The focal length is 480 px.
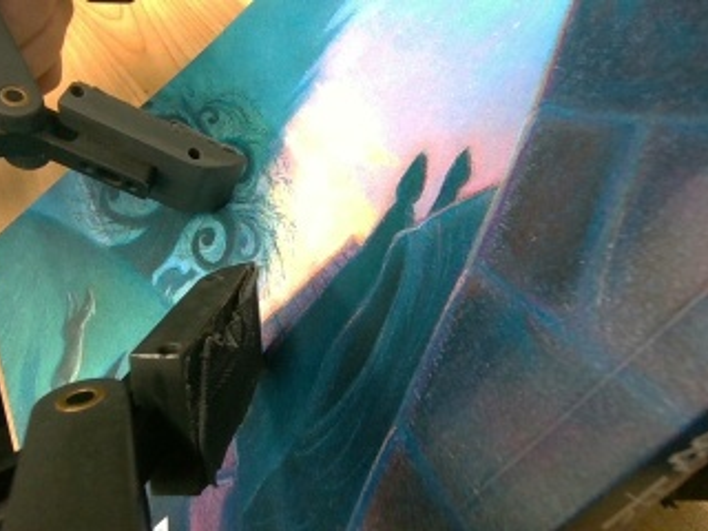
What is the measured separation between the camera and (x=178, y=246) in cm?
17.5

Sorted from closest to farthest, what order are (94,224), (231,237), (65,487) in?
1. (65,487)
2. (231,237)
3. (94,224)

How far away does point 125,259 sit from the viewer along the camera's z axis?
0.187 m

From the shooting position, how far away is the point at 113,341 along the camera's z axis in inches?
6.89

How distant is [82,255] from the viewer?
0.198 meters

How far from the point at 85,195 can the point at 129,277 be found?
0.171 ft

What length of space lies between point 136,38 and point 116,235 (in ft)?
0.376

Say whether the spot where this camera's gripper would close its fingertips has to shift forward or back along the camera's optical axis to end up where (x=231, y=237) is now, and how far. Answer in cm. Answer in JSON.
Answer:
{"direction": "forward", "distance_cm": 5.2}

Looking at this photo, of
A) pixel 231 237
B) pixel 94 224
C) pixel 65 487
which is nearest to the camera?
pixel 65 487

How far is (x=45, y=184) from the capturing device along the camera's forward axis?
22.7 cm

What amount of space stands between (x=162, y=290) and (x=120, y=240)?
1.38 inches

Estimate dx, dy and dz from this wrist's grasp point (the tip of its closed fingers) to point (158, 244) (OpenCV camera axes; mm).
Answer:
(-85, -14, 69)

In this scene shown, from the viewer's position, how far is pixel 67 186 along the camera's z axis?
215 mm

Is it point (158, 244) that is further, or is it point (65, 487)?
point (158, 244)

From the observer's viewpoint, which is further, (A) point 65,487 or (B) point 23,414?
(B) point 23,414

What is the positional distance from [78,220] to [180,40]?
0.096 metres

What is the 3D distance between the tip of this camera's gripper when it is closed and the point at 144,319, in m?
0.106

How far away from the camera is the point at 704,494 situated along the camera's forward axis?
0.225ft

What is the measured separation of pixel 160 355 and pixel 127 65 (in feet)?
0.717

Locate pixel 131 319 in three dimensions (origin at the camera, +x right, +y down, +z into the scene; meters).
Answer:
(-0.080, 0.019, 0.175)

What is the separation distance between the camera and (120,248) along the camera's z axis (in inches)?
7.47

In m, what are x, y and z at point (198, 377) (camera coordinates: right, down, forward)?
(-0.023, 0.017, 0.072)

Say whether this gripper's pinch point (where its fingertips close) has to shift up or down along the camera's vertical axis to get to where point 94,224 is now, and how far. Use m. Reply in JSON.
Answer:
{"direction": "up", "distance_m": 0.023}

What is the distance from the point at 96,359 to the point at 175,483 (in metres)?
0.123

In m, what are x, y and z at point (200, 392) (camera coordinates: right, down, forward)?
(-0.023, 0.019, 0.073)

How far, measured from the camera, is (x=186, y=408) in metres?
0.069
